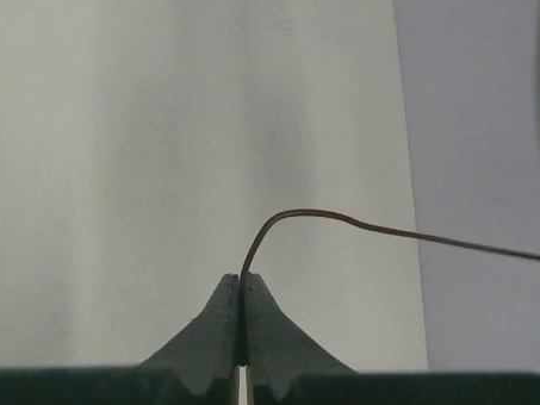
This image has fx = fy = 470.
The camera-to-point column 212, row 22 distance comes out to 18.4 inches.
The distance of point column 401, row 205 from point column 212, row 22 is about 13.2 inches.
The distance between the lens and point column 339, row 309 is 20.2 inches.
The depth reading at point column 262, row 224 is 18.2 inches.
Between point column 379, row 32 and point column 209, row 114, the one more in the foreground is point column 209, row 114.
